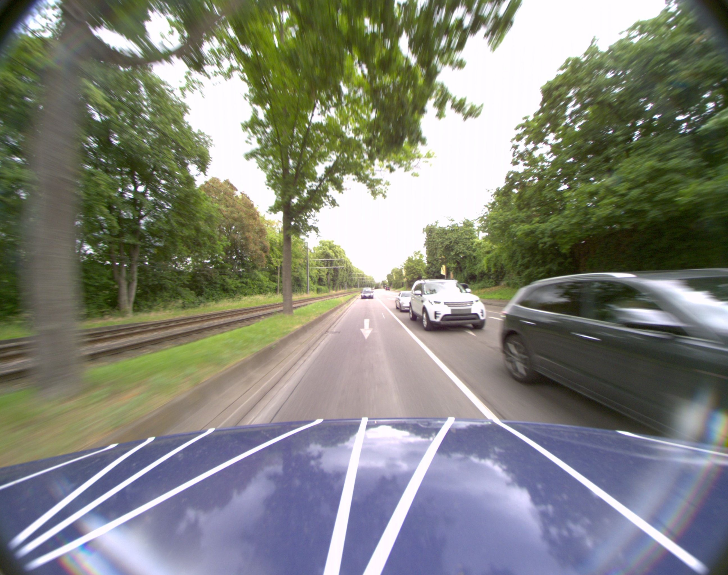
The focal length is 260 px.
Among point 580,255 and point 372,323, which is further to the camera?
point 580,255

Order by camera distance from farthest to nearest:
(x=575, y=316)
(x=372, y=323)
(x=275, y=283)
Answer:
1. (x=275, y=283)
2. (x=372, y=323)
3. (x=575, y=316)

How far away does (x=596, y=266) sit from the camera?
17.3 meters

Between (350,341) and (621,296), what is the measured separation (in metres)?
6.52

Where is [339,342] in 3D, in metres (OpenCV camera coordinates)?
(-0.79, 1.64, 8.02)

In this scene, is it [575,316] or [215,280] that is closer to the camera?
[575,316]

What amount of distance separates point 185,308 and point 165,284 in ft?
14.2

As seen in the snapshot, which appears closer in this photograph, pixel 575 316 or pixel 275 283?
pixel 575 316

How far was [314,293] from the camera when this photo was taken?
2220 inches

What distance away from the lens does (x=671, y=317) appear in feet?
6.99

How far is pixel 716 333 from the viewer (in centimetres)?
263

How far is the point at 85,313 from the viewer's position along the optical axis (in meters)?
14.1

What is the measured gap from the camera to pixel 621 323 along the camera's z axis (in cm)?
267

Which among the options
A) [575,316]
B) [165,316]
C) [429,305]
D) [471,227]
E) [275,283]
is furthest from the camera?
[471,227]

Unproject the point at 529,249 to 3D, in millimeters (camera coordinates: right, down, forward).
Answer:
(13139, -3290, 20526)

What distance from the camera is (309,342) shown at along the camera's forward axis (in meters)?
7.59

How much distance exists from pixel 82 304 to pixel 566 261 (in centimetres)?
3161

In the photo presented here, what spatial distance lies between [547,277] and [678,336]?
21352 millimetres

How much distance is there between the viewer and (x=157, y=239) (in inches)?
760

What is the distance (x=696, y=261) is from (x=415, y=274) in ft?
213

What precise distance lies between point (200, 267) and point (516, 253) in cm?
2767

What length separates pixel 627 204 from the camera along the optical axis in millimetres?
10200

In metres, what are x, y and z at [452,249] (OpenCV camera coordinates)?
(13.20, -6.23, 38.86)
